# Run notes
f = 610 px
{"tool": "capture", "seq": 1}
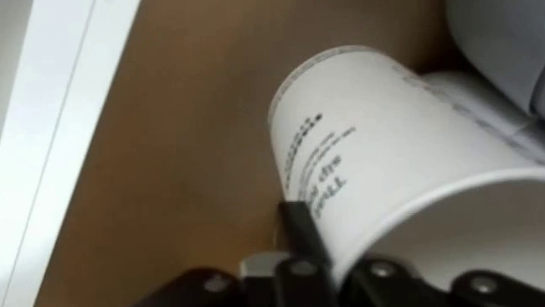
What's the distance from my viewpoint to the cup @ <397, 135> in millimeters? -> 162 mm.
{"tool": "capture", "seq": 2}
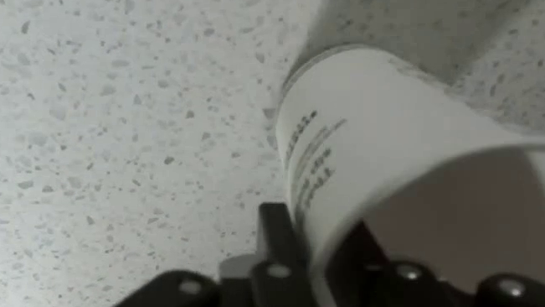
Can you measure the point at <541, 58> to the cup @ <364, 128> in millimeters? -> 104 mm.
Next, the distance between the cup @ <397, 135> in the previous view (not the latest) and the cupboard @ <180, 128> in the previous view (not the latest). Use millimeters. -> 97 mm.
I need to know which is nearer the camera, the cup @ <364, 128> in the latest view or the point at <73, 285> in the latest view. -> The cup @ <364, 128> in the latest view.
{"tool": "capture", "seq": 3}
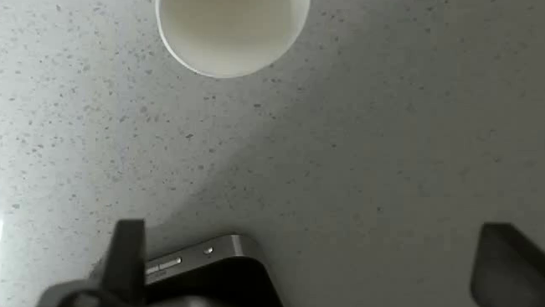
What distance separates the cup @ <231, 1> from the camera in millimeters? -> 373 mm.
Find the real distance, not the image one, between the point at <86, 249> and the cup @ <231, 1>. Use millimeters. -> 271 mm.
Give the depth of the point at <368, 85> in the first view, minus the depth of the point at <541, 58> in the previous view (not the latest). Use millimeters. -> -33 mm.
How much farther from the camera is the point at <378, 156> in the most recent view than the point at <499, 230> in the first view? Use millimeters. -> 333 mm.
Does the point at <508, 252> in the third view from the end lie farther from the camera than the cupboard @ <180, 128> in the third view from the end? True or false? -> False.
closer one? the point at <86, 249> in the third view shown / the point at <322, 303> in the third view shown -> The point at <86, 249> in the third view shown.
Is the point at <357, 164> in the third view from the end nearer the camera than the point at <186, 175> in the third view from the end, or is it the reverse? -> The point at <357, 164> in the third view from the end.
